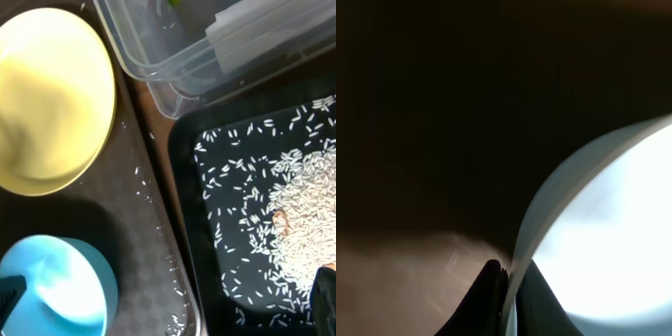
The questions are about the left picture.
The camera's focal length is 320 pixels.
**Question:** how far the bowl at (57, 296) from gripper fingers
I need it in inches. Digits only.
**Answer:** 10.1

